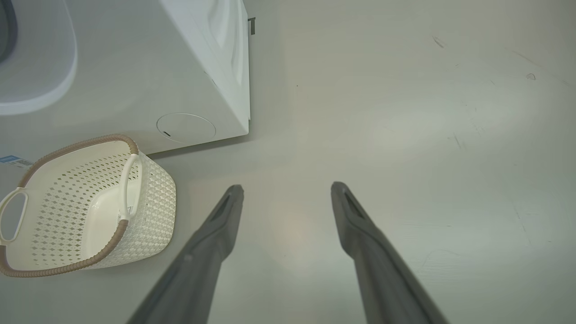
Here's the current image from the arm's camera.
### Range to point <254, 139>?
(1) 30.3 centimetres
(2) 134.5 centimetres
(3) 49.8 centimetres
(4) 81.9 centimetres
(3)

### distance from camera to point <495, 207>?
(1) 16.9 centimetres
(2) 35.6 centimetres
(2)

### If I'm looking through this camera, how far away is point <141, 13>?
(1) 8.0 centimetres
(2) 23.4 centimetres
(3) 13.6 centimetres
(2)

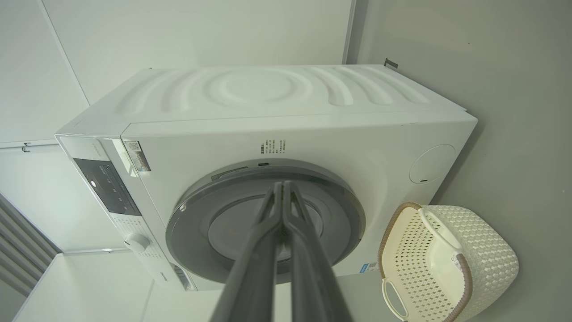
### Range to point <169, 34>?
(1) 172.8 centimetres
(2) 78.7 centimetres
(2)

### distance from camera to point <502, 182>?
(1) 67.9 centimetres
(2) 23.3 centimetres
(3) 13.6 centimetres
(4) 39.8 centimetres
(4)

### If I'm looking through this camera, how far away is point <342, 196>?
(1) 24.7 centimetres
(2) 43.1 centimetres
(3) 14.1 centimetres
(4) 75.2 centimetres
(2)

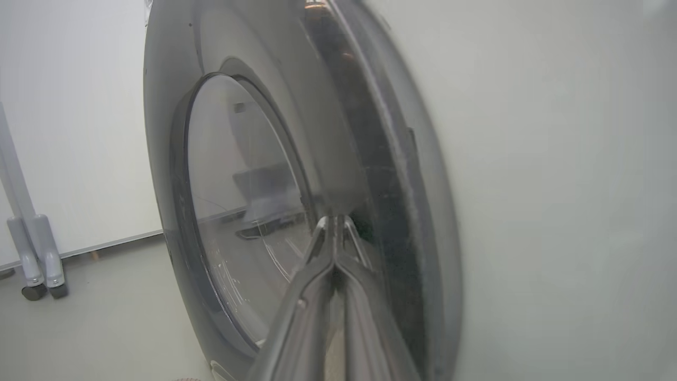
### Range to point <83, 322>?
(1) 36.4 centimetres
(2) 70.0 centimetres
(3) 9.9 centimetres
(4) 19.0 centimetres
(2)

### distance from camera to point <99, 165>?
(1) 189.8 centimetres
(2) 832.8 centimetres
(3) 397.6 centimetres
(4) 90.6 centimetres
(4)

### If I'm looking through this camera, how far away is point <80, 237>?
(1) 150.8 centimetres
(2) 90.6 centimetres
(2)

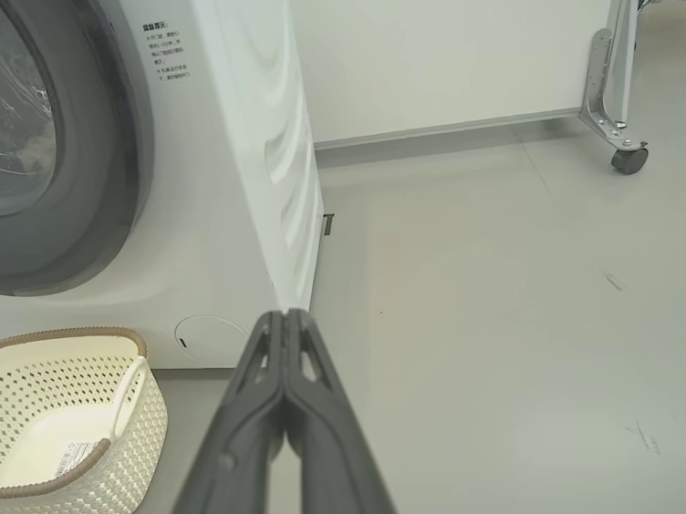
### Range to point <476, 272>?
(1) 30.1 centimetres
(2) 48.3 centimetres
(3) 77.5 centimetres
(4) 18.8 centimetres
(3)

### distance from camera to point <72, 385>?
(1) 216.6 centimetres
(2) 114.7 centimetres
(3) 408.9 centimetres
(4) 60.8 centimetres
(4)

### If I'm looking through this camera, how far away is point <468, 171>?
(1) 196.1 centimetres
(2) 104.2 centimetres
(2)

